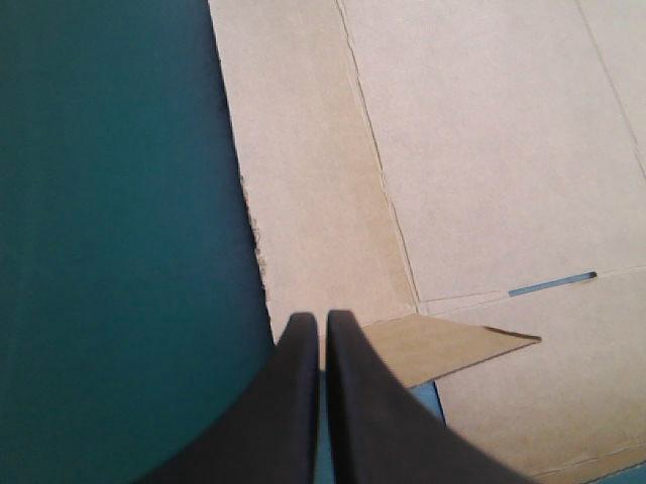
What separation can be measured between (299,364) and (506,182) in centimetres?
27.7

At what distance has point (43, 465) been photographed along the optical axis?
0.264 metres

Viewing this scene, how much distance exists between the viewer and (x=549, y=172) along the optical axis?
0.335 metres

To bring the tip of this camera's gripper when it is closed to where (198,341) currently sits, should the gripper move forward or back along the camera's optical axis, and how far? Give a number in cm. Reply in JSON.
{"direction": "forward", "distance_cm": 17.0}

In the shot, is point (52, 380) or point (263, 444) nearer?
point (263, 444)

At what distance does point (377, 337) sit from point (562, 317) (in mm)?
121

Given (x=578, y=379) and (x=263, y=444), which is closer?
(x=263, y=444)

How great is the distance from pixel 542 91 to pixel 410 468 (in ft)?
1.133

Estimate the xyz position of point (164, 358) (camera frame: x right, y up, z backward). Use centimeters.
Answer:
(-8.8, -8.0, -28.4)

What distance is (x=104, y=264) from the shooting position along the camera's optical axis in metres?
0.295

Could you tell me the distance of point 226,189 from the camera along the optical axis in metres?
0.317

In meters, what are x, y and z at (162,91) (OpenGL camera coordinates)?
(-0.103, 0.083, -0.329)

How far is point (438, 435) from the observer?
69 millimetres

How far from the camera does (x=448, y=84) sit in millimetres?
348

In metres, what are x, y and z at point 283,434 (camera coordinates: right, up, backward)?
(-0.005, -0.030, -0.069)

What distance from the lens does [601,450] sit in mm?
291

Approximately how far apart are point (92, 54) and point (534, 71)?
0.301m

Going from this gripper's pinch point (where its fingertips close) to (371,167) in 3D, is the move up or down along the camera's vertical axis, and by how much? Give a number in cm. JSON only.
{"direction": "up", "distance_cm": 6.4}

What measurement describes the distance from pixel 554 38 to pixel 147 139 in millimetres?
293

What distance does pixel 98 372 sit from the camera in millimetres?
278

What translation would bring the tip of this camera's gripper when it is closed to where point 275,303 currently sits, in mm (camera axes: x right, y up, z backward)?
(-28, -20, -178)

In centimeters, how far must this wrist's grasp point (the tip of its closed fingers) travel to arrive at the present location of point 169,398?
19.2

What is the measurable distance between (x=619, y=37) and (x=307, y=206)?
26.2 cm

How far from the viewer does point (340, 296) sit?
303 mm
